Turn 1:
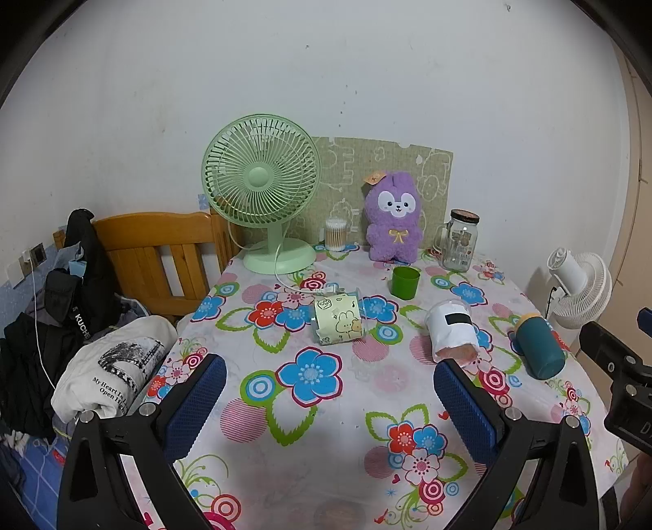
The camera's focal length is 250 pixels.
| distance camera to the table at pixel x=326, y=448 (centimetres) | 21.9 |
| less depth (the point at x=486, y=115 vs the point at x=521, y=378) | point at x=521, y=378 |
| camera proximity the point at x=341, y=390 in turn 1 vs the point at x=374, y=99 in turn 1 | point at x=341, y=390 in turn 1 |
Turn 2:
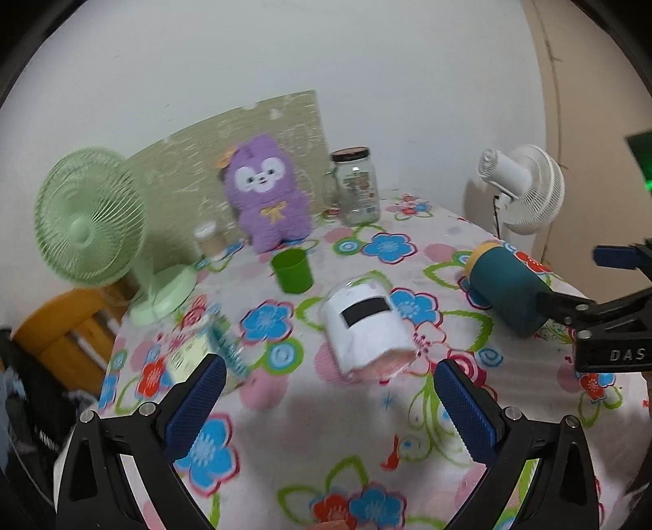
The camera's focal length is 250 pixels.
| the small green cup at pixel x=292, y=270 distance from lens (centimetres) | 32.2 |
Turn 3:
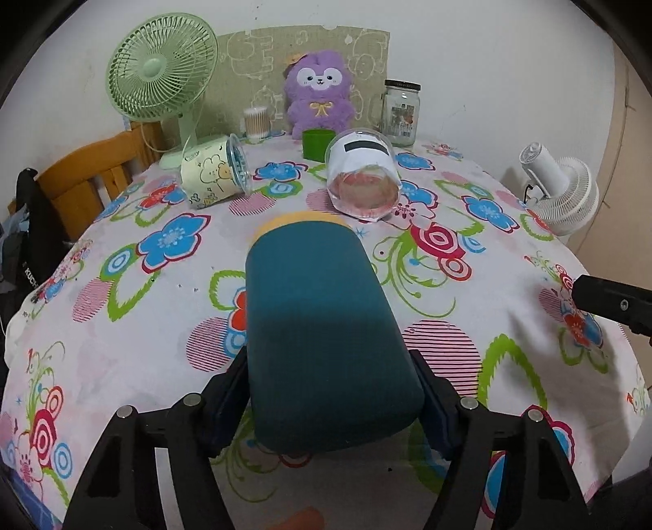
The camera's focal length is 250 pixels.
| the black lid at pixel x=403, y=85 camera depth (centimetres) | 34.4 |
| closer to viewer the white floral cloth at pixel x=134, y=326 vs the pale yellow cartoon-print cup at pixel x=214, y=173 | white floral cloth |
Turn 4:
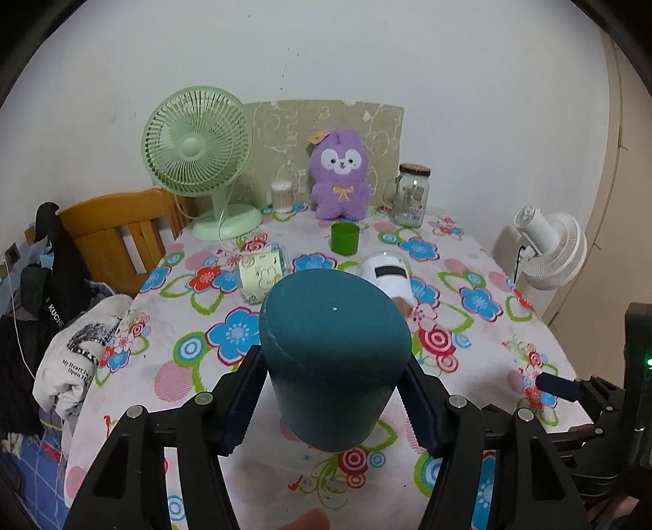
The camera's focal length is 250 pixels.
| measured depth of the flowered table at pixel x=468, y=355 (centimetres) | 27.7 |
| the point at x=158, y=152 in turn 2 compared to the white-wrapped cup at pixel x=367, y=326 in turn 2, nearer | white-wrapped cup at pixel x=367, y=326 in turn 2 |
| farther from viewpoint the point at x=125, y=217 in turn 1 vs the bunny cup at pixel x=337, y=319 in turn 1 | point at x=125, y=217 in turn 1 |
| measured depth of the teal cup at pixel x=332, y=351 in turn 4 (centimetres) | 8.0 |
